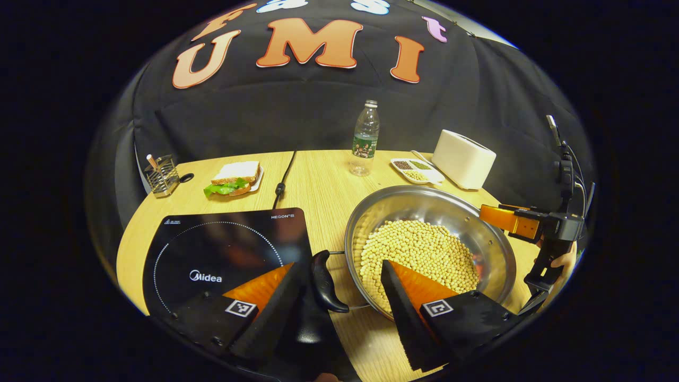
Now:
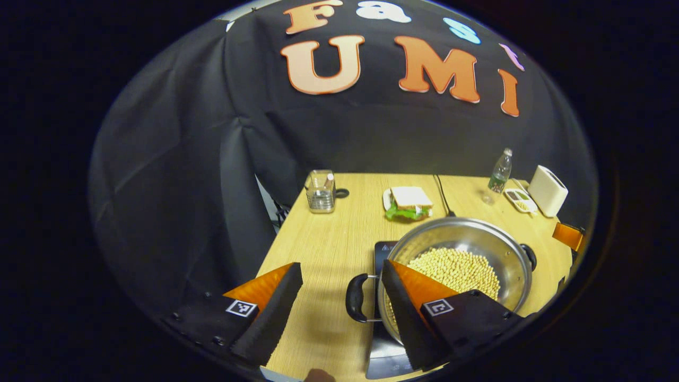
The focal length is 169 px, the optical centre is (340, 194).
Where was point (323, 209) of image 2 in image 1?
[161, 193]
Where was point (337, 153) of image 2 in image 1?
[207, 144]
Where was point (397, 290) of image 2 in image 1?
on the gripper
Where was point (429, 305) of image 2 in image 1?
on the gripper
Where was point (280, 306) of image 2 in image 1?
on the gripper
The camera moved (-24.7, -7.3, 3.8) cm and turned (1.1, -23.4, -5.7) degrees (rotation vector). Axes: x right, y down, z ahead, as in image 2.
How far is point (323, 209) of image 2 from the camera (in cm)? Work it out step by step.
In image 1: (161, 193)
Lens distortion: too large to triangulate
Estimated depth ≈ 33.6 cm
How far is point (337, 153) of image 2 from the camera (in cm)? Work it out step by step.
In image 1: (207, 144)
Lens distortion: too large to triangulate
Estimated depth ≈ 60.6 cm
